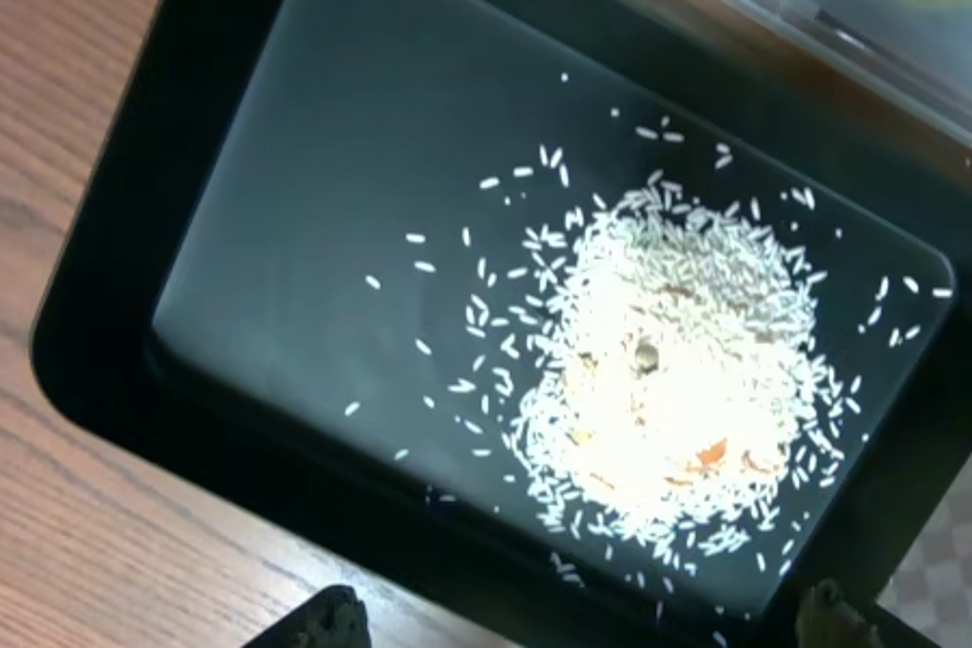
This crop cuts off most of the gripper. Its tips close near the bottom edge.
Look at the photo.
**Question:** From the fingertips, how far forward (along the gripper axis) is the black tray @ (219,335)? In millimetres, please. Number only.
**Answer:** 160

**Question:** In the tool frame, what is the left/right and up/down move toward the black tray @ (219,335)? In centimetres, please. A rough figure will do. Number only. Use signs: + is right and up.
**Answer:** -13, -3

